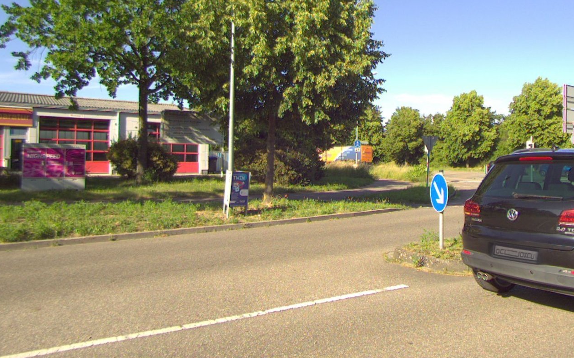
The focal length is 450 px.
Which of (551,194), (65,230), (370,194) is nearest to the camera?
(551,194)

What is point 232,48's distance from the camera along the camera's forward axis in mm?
13067

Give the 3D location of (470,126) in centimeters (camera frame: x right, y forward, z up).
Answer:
(2746, 6489, 741)

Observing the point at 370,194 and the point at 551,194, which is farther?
the point at 370,194

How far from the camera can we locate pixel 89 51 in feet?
66.4

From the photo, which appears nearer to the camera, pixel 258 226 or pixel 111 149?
pixel 258 226

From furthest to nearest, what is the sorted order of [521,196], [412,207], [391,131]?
[391,131]
[412,207]
[521,196]

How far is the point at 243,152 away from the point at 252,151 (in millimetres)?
470

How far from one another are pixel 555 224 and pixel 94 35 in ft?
55.9

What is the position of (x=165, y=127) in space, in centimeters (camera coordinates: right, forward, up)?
(-596, 2239, 245)

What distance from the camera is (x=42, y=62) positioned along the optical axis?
16601 mm

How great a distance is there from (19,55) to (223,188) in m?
10.9

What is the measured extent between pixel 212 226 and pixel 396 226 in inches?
169

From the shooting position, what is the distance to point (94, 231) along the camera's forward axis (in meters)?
9.49

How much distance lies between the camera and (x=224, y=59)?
12.4 m

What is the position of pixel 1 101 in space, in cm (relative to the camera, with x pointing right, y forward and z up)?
(-1649, 2680, 435)

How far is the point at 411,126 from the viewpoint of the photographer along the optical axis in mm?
76038

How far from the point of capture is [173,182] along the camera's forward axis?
63.9 feet

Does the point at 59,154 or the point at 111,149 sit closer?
the point at 59,154

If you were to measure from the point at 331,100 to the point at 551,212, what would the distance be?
8.69 metres

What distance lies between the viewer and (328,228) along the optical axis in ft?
33.5

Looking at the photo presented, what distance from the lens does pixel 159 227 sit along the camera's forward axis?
33.0ft

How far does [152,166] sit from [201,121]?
160 inches
